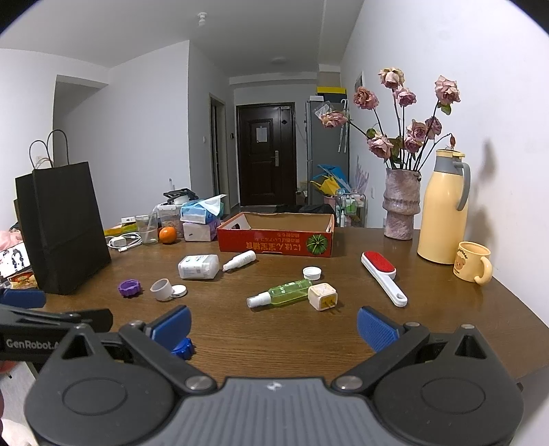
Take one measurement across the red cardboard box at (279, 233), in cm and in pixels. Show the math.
True span ~ 32.6 cm
Endpoints: (217, 232), (332, 235)
Span in pixels = sqrt((332 - 217)**2 + (235 - 232)**2) = 115 px
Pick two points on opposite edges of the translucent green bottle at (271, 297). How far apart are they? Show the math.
True span ~ 12.1 cm
Endpoints: (247, 303), (308, 288)
Span in pixels = sqrt((308 - 247)**2 + (303 - 288)**2) = 63 px
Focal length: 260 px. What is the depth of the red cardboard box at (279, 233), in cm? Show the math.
Depth = focal length * true span / span in pixels = 260 * 32.6 / 115 = 73.7 cm
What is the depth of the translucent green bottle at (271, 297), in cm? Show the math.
Depth = focal length * true span / span in pixels = 260 * 12.1 / 63 = 49.9 cm
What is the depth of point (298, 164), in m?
4.917
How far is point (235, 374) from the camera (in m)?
0.314
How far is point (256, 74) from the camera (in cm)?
410.5
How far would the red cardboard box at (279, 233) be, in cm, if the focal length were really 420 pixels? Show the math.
Depth = focal length * true span / span in pixels = 420 * 32.6 / 115 = 119.1 cm
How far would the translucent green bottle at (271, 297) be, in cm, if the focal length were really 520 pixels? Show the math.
Depth = focal length * true span / span in pixels = 520 * 12.1 / 63 = 99.9 cm
